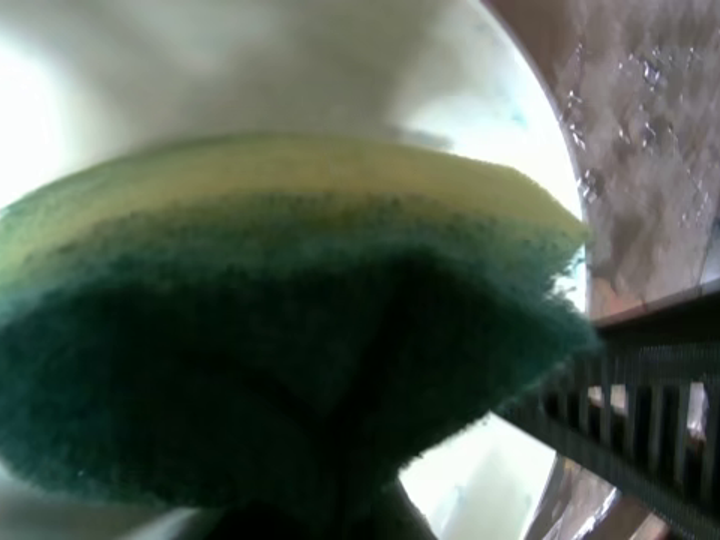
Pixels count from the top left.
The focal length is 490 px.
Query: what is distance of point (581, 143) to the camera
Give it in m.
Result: The camera is 0.137 meters from point (581, 143).
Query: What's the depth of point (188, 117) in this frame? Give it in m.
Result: I'd say 0.077 meters.
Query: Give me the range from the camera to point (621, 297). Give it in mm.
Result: Estimated at 190 millimeters.
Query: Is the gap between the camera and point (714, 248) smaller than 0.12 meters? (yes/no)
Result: no
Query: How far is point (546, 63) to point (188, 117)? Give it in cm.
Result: About 8.5 centimeters apart.
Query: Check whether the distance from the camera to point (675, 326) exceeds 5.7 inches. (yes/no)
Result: no
